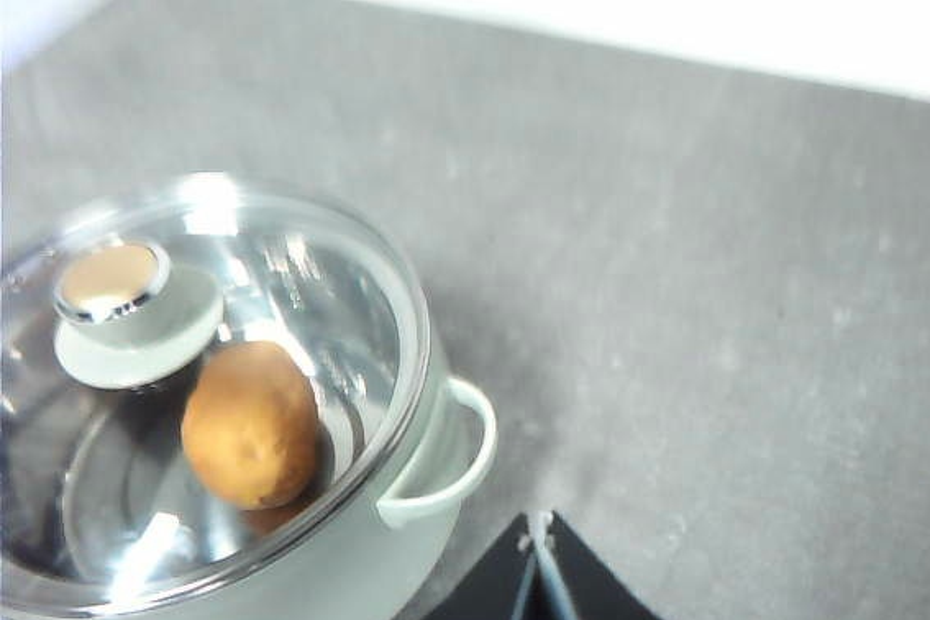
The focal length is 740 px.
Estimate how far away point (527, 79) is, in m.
0.703
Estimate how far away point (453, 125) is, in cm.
67.0
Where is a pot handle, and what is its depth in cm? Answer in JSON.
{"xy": [396, 510], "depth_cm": 31.4}
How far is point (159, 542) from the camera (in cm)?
40.7
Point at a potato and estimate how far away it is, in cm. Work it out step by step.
Location: (250, 420)
Edges: (249, 343), (249, 509)
Size in the image = 509 - 343 = 166 px
Real size ~ 8.7 cm
Distance from the camera = focal length * real size / size in the image = 740 * 8.7 / 166 = 38.8 cm
